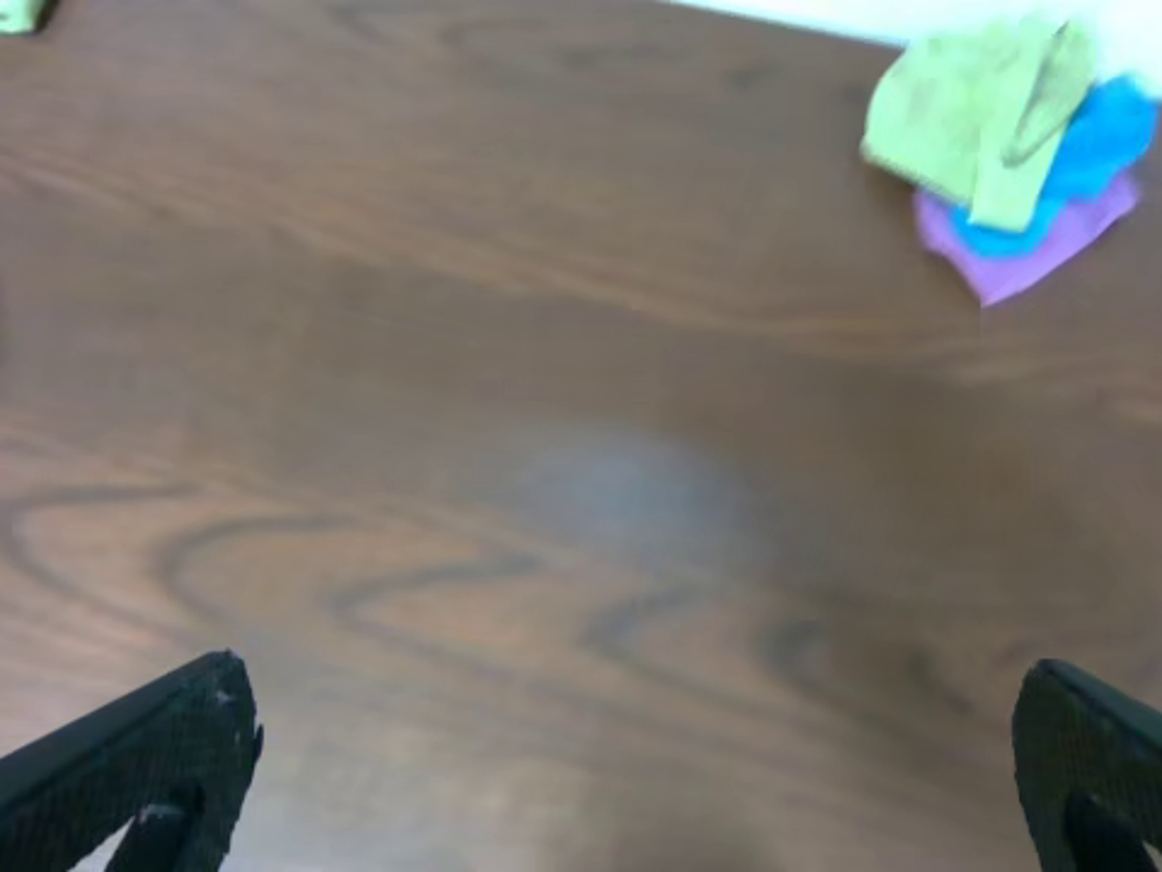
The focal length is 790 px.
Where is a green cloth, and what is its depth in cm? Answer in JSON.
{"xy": [979, 95], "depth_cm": 53.1}
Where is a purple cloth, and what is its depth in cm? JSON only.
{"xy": [1001, 277], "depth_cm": 55.0}
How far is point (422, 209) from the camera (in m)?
0.549
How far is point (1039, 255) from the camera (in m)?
0.563
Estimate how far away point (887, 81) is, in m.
0.605
